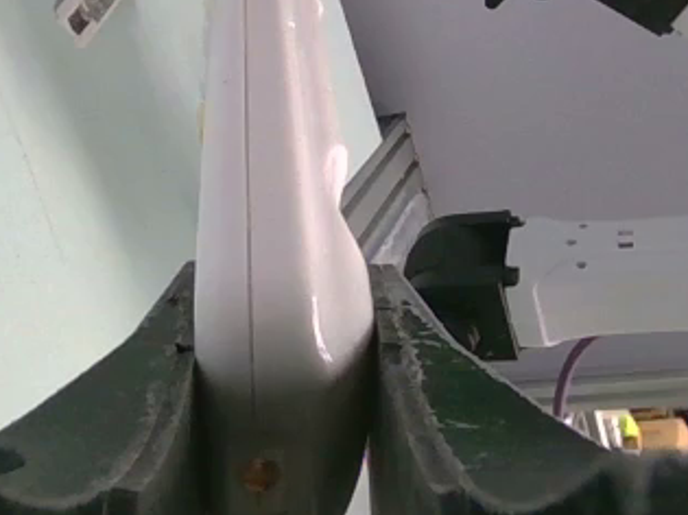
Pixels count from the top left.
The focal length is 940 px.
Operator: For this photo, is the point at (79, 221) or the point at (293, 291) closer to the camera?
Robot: The point at (293, 291)
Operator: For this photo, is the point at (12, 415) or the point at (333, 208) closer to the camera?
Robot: The point at (333, 208)
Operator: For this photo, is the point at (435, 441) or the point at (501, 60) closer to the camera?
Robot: The point at (435, 441)
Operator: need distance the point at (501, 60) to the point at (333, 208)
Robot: 72.6 centimetres
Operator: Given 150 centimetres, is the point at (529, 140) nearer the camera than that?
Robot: Yep
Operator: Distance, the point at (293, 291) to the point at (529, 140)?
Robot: 76.4 centimetres
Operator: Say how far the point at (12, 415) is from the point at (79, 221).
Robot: 9.7 centimetres
